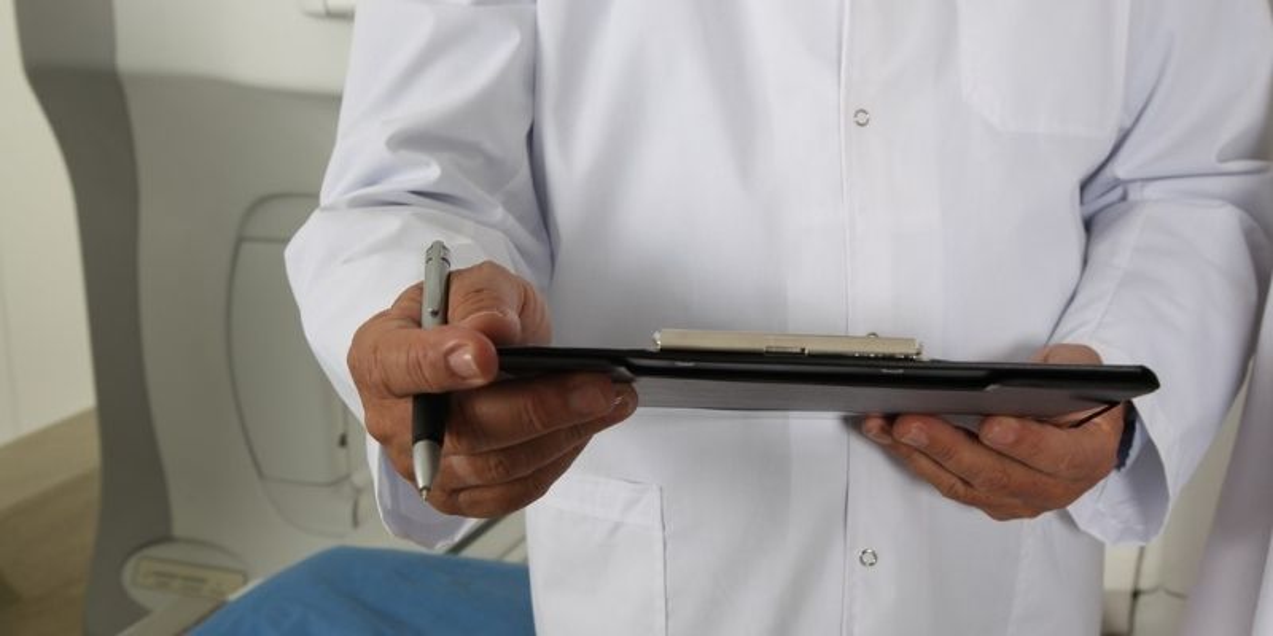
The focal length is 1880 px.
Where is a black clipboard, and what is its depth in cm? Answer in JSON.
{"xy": [839, 380], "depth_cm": 87.0}
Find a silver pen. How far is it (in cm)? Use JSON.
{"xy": [430, 403], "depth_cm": 86.4}
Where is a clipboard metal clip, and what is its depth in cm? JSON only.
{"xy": [788, 342], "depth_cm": 90.6}
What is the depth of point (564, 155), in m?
1.14
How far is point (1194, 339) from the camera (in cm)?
115.0
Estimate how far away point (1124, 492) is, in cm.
116.2
